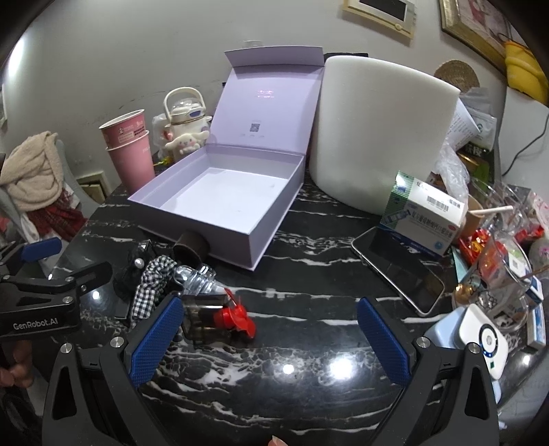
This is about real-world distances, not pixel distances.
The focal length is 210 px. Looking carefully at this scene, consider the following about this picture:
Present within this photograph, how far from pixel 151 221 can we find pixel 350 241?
0.966 feet

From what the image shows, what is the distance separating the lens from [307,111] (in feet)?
1.151

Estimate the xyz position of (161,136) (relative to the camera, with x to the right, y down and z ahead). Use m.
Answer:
(-0.272, -0.244, 0.433)

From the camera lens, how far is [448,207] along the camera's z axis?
0.213 meters

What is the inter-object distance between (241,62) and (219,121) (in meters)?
0.167

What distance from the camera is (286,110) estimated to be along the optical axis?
0.363 meters

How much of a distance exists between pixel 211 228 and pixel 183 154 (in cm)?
27.0

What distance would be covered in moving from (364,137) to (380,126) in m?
0.032

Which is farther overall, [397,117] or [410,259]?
[410,259]

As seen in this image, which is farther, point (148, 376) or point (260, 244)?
point (260, 244)

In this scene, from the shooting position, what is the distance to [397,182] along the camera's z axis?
0.833 feet

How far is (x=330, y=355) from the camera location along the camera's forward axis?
174mm

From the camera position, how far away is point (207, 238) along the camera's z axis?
247mm

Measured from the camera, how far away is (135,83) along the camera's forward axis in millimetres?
500

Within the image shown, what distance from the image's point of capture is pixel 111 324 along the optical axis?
0.186 meters

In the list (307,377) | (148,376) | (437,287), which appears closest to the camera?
(148,376)

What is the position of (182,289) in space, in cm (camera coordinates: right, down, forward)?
(-10.2, 6.3, 22.3)

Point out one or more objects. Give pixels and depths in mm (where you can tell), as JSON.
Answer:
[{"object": "checkered scrunchie", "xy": [151, 285], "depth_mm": 183}, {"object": "clear bottle", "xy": [194, 278]}, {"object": "white foam block", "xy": [381, 134], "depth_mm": 247}, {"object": "phone", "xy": [398, 268], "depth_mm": 241}, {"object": "brown cylinder", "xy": [192, 245], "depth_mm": 233}, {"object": "medicine box", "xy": [425, 213], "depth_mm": 232}]
